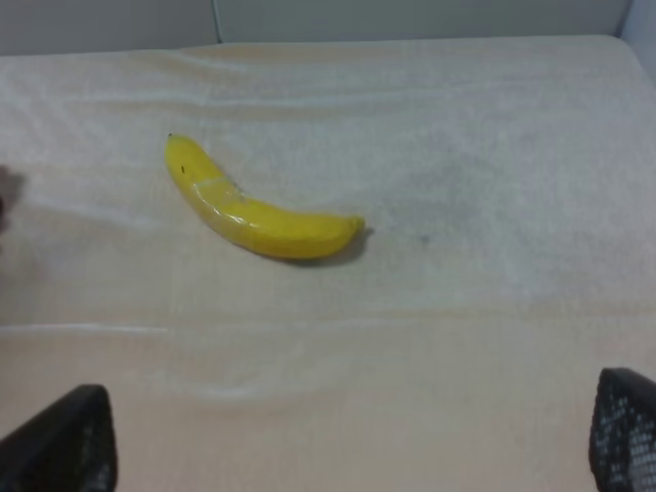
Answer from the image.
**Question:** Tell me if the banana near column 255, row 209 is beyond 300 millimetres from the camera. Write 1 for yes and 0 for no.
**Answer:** 1

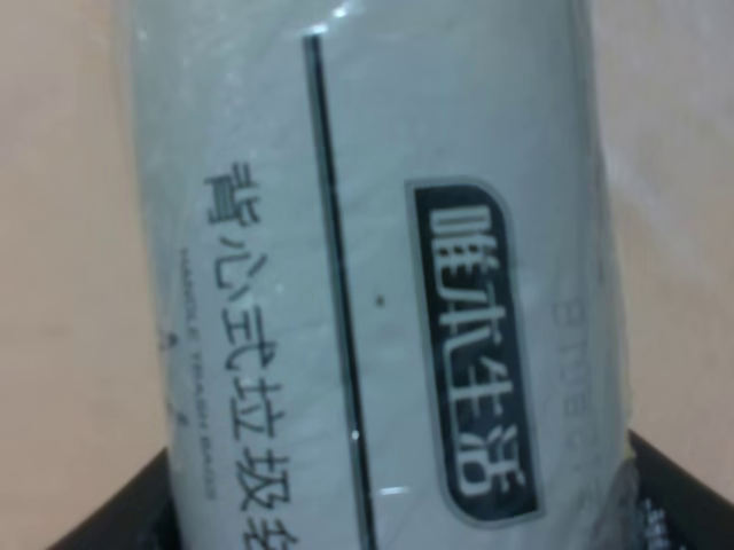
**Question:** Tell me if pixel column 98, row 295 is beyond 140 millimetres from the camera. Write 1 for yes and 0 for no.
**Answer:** 1

